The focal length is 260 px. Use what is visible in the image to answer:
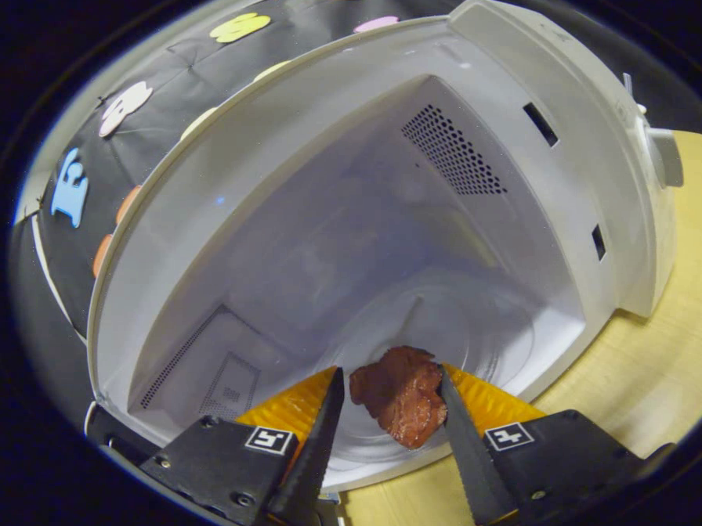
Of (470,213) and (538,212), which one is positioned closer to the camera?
(538,212)

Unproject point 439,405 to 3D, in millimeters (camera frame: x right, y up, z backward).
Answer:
(41, -80, -98)

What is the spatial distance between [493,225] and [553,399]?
0.506 ft

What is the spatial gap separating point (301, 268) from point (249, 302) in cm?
9.9

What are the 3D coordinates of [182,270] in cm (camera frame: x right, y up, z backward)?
(-5.5, -0.2, -6.7)

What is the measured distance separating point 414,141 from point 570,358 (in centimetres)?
19.3

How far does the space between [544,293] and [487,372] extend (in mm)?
74

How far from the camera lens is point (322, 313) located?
379 mm

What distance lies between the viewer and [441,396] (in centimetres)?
10.7

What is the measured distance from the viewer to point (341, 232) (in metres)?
0.345

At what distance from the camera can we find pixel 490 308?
177mm

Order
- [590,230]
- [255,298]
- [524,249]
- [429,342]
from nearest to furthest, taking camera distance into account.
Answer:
[590,230]
[524,249]
[429,342]
[255,298]

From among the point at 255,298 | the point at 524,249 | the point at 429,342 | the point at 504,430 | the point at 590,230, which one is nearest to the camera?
the point at 504,430

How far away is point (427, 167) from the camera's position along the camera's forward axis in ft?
0.481

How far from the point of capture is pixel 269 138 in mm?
59

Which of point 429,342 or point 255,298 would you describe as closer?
point 429,342

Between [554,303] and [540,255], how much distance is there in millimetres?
53

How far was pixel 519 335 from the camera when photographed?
5.46 inches

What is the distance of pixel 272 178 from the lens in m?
0.067

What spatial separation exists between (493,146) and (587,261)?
0.288ft

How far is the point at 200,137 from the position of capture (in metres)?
0.055

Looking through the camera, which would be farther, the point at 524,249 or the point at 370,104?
the point at 524,249

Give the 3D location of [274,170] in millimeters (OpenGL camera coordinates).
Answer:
(-22, 29, -63)
